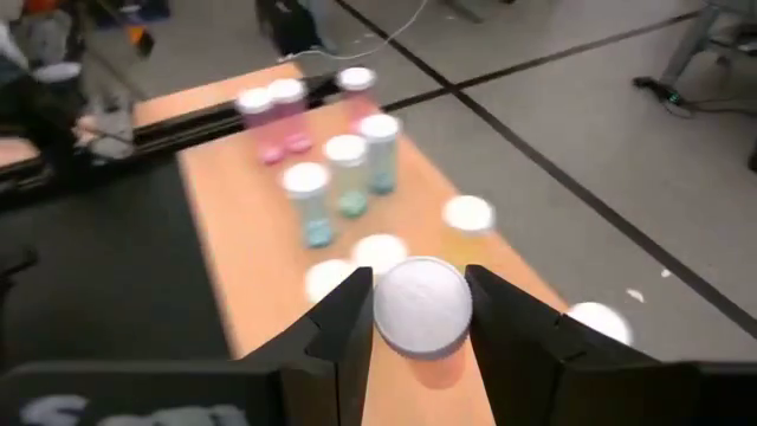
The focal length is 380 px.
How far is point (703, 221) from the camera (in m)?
1.547
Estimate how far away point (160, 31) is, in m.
2.795
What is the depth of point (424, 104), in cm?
217.1
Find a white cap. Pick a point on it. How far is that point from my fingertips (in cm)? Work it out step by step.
Where the fingertips would meet: at (417, 280), depth: about 10.9 cm
White cap: at (422, 304), depth: about 9.4 cm
Forward = object depth - fingertip depth = 9.4 - 10.9 = -1.5 cm
Right of the fingertips: about 0.0 cm
Down from the fingertips: about 0.3 cm
Straight-line distance = sqrt(forward^2 + right^2 + down^2) = sqrt((-1.5)^2 + 0.0^2 + 0.3^2) = 1.5 cm
